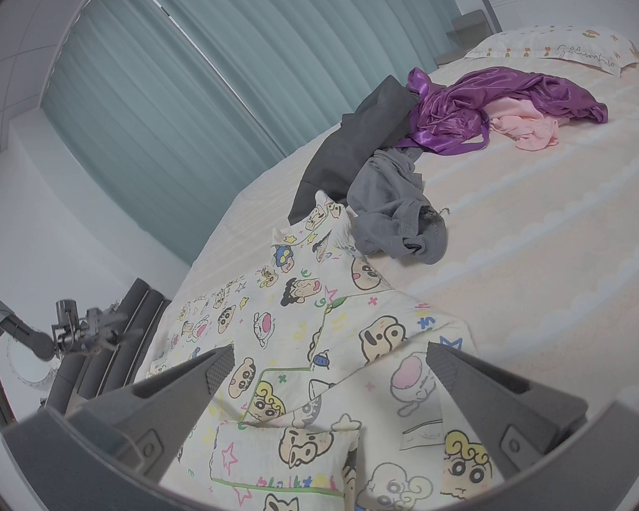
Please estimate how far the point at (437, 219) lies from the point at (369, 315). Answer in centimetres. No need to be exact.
11
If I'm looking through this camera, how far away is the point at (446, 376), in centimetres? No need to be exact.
7
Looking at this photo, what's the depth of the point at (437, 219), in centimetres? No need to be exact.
17
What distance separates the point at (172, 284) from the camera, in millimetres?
1955
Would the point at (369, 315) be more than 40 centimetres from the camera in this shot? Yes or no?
no
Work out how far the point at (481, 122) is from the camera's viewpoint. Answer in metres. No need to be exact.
0.24
